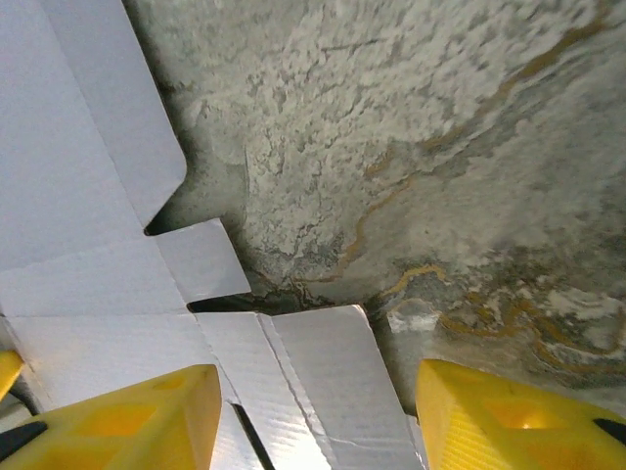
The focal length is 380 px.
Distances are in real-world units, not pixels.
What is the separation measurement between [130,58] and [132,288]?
3.55 inches

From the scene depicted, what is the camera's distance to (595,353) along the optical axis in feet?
0.258

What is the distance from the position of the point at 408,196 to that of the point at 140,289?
0.117m

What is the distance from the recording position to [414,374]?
0.345 feet

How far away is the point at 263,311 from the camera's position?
12.6 centimetres

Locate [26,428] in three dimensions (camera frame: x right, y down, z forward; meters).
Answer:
(-0.048, 0.032, 0.064)

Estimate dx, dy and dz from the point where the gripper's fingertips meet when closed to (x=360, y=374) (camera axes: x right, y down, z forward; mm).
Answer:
(13, 6, 21)

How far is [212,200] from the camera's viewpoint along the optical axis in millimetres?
117

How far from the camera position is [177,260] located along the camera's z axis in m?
0.132

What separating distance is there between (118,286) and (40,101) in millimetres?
76

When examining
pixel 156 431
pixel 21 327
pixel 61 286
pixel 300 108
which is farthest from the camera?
pixel 21 327

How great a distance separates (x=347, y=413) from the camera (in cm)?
12.5

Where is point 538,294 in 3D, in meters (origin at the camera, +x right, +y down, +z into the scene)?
(0.047, 0.012, 0.080)

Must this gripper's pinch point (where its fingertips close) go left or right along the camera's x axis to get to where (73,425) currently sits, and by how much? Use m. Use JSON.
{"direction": "left", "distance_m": 0.042}

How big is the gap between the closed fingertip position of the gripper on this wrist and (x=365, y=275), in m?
0.029

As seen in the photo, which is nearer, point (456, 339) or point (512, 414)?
point (512, 414)

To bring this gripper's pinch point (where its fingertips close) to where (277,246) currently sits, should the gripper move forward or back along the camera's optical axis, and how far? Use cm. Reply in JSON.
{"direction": "forward", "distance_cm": 1.8}

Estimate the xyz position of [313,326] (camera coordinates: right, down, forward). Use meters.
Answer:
(0.000, 0.027, 0.114)

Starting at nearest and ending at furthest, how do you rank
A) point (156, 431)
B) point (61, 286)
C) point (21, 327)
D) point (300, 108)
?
point (156, 431) → point (300, 108) → point (61, 286) → point (21, 327)

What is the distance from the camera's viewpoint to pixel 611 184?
6.6 centimetres

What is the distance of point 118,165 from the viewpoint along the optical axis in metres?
0.124

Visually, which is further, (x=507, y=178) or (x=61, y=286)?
(x=61, y=286)

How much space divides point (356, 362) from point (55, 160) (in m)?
0.132

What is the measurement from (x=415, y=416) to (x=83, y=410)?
86 mm

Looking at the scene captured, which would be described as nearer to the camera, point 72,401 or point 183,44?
point 183,44

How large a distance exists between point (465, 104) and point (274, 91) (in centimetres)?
4.4

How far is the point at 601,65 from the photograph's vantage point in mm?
61
